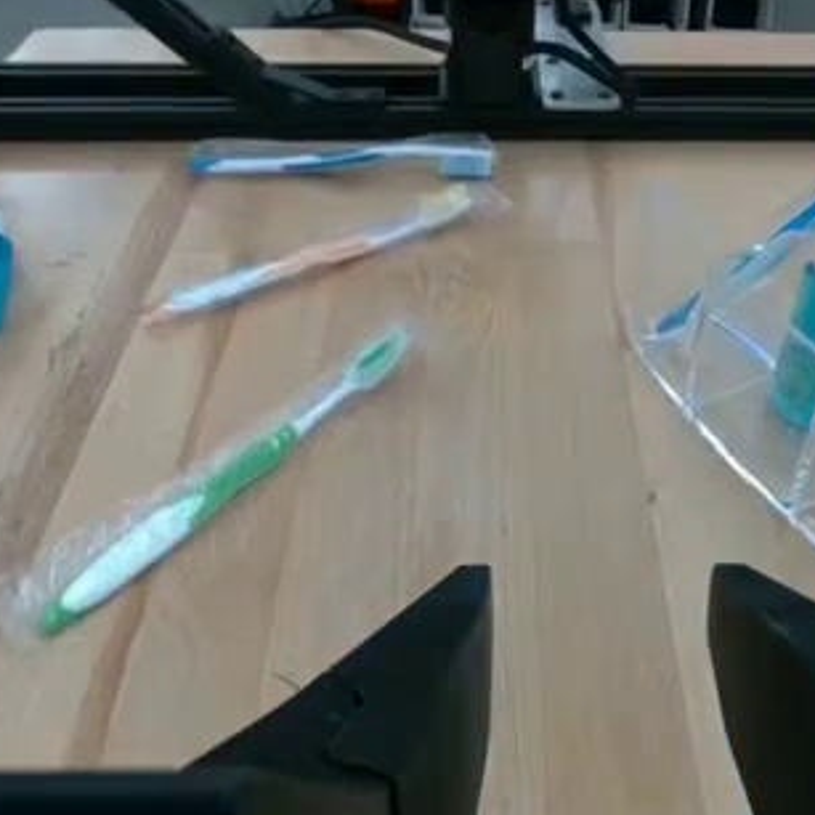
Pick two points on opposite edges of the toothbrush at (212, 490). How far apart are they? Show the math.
Physical size ≈ 18.5 cm
Edges: (40, 627), (407, 338)
Size in pixels = √((407 - 40)² + (627 - 338)²) = 467 px
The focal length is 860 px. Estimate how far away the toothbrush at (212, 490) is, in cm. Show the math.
Depth = focal length × physical size / size in pixels = 860 × 18.5 / 467 = 34.1 cm
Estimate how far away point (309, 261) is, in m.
0.443
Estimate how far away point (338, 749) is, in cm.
6.1
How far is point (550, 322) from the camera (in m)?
0.421
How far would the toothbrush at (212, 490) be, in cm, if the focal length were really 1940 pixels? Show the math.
Depth = focal length × physical size / size in pixels = 1940 × 18.5 / 467 = 76.9 cm
